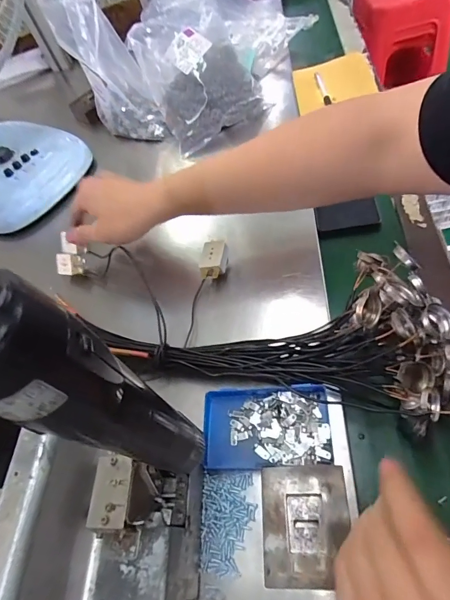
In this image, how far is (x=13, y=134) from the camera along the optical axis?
65.8 centimetres

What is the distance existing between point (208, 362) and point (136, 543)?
163mm

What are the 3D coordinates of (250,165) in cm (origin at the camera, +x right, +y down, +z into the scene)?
(2.5, -12.7, 35.4)

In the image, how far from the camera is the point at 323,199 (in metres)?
0.374

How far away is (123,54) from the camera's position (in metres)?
0.672

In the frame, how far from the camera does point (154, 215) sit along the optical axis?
1.289 ft

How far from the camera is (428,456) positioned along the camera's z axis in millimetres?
308

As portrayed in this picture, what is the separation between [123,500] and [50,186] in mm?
507

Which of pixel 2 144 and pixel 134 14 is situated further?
pixel 134 14

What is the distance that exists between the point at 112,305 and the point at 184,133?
0.314m

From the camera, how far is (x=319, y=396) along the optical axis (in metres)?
0.332

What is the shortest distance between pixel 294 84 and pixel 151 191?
449 mm

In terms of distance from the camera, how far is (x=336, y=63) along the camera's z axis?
0.688 meters

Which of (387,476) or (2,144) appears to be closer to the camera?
(387,476)

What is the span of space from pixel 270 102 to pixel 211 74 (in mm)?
105

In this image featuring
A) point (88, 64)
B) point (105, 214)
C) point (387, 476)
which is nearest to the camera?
point (387, 476)

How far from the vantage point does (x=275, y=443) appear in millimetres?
318

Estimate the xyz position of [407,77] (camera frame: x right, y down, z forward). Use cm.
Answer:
(81.4, -99.0, 166.0)

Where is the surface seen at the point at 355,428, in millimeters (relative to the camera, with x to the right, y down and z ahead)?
(123, 121, 335)

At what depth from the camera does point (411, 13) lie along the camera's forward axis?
139.1 cm

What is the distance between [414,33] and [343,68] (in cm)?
107.0

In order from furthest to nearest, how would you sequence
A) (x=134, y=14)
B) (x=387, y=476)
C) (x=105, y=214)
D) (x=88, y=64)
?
(x=134, y=14), (x=88, y=64), (x=105, y=214), (x=387, y=476)

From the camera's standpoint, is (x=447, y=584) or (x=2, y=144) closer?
(x=447, y=584)
